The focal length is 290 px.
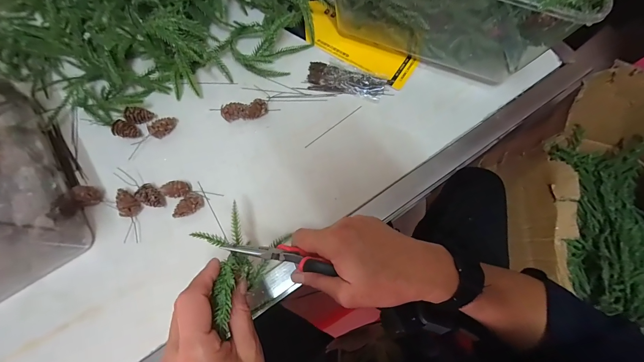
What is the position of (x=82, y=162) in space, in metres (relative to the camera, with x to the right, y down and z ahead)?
(-0.318, -0.024, 0.388)

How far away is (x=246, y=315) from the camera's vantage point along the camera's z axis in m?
0.246

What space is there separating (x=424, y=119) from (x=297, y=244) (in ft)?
0.850

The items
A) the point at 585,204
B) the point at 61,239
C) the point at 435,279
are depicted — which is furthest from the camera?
the point at 585,204

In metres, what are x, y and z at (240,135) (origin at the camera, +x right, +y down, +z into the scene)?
(-0.111, -0.062, 0.398)

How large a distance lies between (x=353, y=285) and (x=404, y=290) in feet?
0.131

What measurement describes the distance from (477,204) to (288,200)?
15.23 inches

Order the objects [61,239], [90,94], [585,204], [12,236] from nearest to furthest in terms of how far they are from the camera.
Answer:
[12,236], [61,239], [90,94], [585,204]

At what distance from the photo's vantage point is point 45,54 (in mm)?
415

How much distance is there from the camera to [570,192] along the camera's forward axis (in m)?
0.647

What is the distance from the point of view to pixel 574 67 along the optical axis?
0.429 meters

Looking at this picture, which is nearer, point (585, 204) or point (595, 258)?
point (595, 258)

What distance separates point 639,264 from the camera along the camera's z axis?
2.757 feet

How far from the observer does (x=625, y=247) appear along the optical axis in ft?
2.778

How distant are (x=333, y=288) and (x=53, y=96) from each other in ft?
1.562

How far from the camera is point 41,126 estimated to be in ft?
1.270

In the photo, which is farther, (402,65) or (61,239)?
(402,65)

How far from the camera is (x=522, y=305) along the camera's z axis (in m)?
0.253

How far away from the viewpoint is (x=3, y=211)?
28.4 cm

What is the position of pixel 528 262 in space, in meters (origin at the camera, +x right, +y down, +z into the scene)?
(0.487, 0.193, 0.690)

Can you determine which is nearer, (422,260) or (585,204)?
(422,260)

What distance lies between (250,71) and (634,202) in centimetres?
126.7

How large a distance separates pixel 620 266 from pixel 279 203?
3.334ft
